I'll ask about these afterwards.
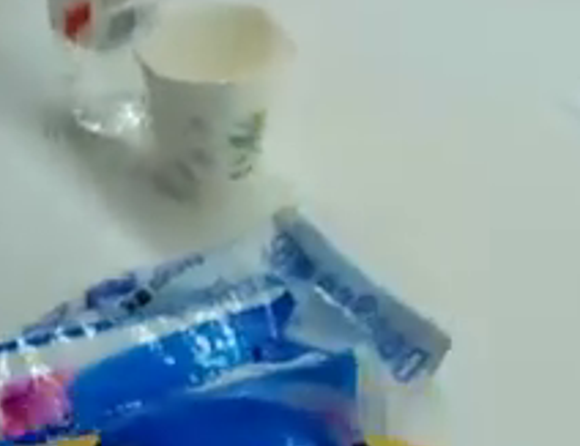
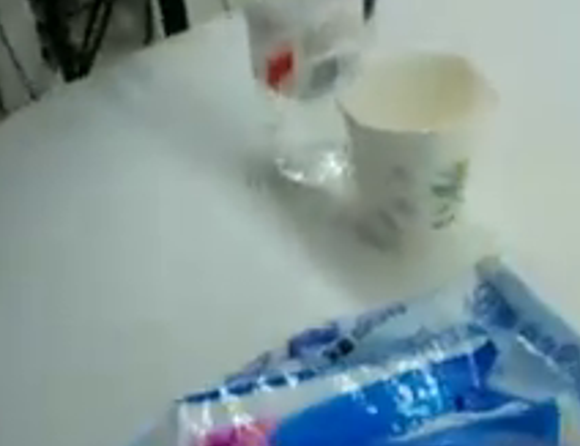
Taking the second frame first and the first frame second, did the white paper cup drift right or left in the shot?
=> Left
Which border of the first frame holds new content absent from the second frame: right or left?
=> Right
